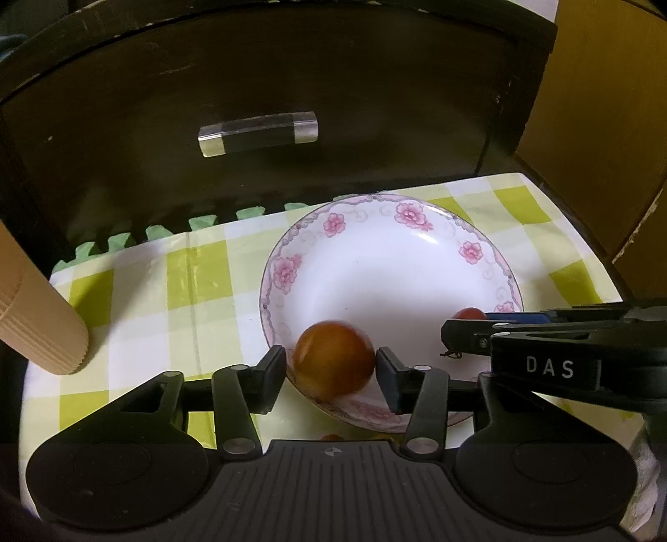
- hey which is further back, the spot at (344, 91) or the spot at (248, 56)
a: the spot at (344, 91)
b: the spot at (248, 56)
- a: the spot at (344, 91)
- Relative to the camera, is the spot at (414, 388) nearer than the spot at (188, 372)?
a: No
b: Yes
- b: Yes
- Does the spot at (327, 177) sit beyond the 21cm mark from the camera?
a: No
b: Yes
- b: Yes
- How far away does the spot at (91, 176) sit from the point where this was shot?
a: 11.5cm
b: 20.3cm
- b: 20.3cm
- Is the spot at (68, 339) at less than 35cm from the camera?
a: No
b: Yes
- b: Yes
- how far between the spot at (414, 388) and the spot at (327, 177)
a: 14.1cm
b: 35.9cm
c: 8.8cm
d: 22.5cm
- d: 22.5cm
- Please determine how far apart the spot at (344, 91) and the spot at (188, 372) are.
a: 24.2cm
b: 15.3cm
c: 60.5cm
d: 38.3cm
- a: 24.2cm
